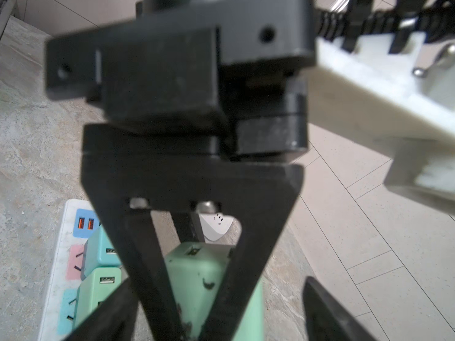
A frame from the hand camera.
Q1. Looking at the image, how far left or right of the fingertips is the plug seen at (100, 256)? In centimeters, please. Count right as positive.
A1. -10.4

Q2. How far ahead of your fingertips is the plug seen at (100, 256), counting only the way the gripper faces? In centimeters, please.
A2. 7.8

